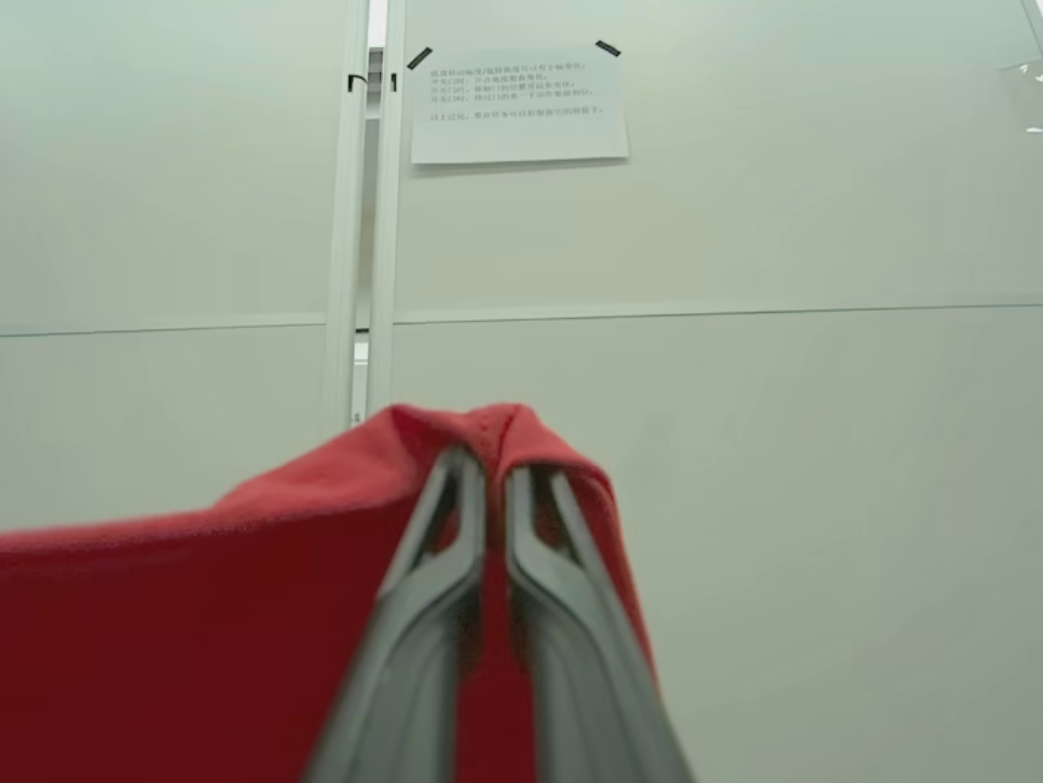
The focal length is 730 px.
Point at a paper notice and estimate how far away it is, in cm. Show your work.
Position in the image: (517, 110)
Opposite edges: (411, 106), (621, 103)
Size in pixels = √((621 − 411)² + (106 − 103)²) = 210 px
True size ≈ 30.8 cm
Distance = focal length × true size ÷ size in pixels = 730 × 30.8 ÷ 210 = 107.1 cm
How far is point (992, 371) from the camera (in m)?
0.884
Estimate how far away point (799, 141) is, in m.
1.024
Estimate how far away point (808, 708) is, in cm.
76.0
